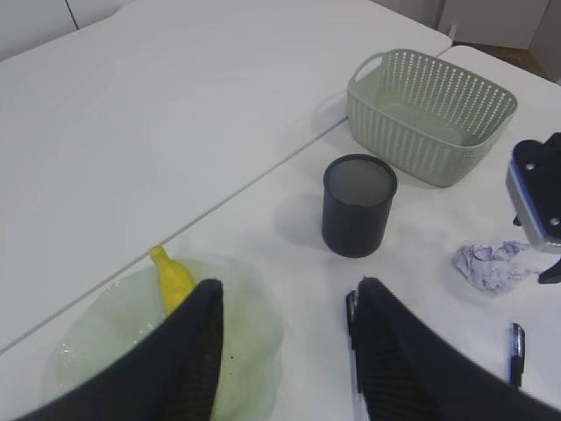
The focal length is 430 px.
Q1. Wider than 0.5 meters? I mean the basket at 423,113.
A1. No.

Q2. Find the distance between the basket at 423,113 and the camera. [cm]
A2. ~69.1 centimeters.

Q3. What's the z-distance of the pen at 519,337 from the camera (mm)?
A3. ~465 millimeters.

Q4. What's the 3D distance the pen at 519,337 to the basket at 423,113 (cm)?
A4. ~36.2 centimeters.

